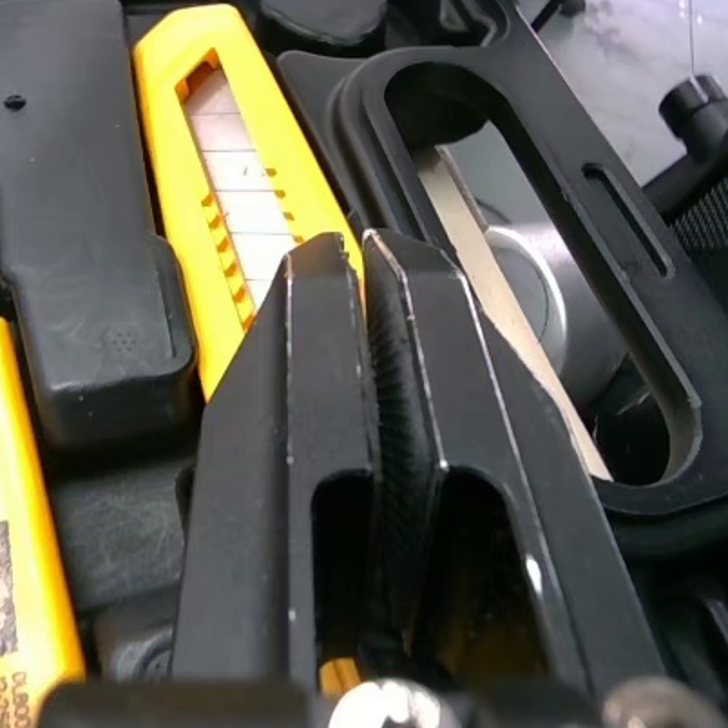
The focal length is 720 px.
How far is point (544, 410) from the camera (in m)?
0.065
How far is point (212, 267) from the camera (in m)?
0.115
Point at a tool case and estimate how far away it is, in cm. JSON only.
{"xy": [379, 500], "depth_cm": 5.9}
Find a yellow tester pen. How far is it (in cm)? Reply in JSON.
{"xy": [241, 185], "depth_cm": 12.9}
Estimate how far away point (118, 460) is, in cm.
10.4
